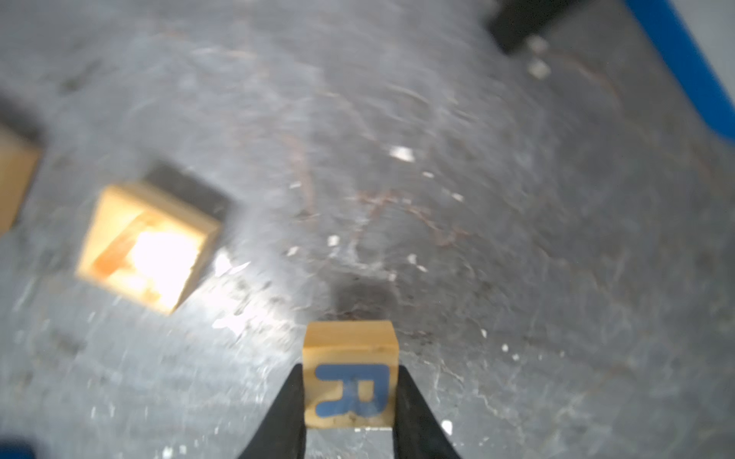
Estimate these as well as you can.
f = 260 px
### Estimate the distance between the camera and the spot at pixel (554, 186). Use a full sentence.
From where the picture was taken, the spot at pixel (554, 186) is about 9.4 centimeters away.

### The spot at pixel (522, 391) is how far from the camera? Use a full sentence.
The estimated depth of the spot at pixel (522, 391) from the camera is 12.0 centimeters.

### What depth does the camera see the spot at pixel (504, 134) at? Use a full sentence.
The distance between the camera and the spot at pixel (504, 134) comes out to 8.8 centimeters.

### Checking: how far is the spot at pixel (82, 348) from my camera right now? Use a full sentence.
The z-distance from the camera to the spot at pixel (82, 348) is 10.0 centimeters.

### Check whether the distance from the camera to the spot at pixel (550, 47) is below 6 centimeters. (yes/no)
no

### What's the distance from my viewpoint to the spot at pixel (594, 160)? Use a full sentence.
Measured from the camera, the spot at pixel (594, 160) is 9.3 centimeters away.

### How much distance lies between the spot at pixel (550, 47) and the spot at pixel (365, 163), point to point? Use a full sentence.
Taking depth into account, the spot at pixel (550, 47) and the spot at pixel (365, 163) are 6.8 centimeters apart.

